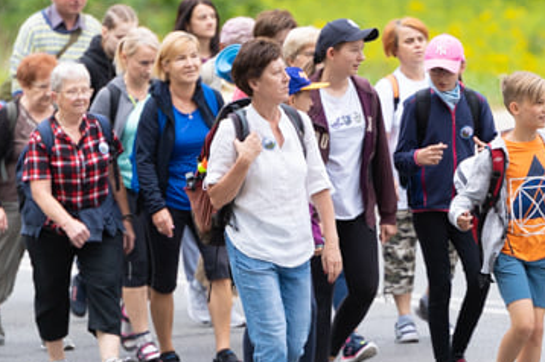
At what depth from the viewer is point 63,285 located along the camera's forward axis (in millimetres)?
19765

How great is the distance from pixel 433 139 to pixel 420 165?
41cm

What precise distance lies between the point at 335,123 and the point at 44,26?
7.24m

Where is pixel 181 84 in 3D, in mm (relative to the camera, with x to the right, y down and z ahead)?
(-454, -484, 19739)

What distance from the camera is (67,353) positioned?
869 inches

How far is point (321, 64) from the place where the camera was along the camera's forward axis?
18.7 meters

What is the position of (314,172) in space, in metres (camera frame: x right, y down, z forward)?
(0.17, -0.03, 16.22)

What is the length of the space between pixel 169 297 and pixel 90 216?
39.7 inches

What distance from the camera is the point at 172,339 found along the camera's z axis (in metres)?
22.4

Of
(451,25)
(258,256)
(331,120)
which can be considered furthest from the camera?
(451,25)

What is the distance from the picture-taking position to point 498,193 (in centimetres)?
1662

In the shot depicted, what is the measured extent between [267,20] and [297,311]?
4401 millimetres

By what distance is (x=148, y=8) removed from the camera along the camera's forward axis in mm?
50839

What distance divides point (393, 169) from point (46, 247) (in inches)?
78.5

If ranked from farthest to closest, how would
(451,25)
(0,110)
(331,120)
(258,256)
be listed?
(451,25)
(0,110)
(331,120)
(258,256)

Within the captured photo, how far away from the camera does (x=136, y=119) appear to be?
794 inches

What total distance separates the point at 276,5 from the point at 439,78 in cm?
5841

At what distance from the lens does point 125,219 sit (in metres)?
20.3

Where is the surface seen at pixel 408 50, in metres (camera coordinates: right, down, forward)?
(0.72, -0.69, 20.73)

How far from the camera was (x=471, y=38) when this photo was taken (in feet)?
194

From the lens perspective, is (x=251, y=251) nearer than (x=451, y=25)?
Yes

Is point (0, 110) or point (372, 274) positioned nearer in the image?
point (372, 274)

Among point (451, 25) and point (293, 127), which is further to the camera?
point (451, 25)
